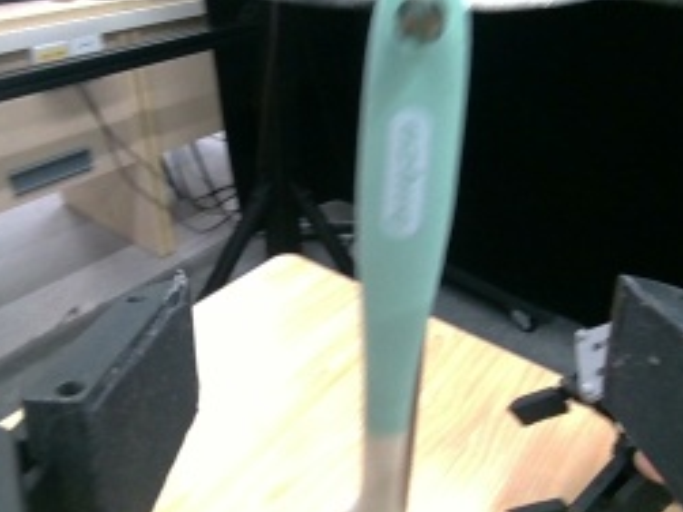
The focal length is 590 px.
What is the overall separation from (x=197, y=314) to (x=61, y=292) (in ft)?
3.883

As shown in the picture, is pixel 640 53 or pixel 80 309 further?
pixel 80 309

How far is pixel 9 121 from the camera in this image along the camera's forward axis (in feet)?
4.516

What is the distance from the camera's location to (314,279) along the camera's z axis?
715mm

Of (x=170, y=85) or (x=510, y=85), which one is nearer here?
(x=510, y=85)

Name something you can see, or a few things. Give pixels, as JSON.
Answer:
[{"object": "spatula", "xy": [412, 200]}]

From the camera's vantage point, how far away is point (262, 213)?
163.5cm

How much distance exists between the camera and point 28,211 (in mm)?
2058

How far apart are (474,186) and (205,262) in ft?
2.711

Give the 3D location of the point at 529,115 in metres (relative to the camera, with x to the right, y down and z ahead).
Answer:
(0.440, -0.328, 1.400)

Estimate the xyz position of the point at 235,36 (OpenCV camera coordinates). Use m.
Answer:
(-0.247, -0.507, 1.391)

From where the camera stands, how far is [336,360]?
1.938 feet

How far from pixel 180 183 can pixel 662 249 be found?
1553mm

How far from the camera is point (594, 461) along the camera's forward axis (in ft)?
1.590

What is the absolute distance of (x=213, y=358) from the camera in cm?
59.2

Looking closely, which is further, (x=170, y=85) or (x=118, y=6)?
(x=170, y=85)

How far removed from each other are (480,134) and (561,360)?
2.017ft

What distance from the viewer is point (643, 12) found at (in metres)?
1.163
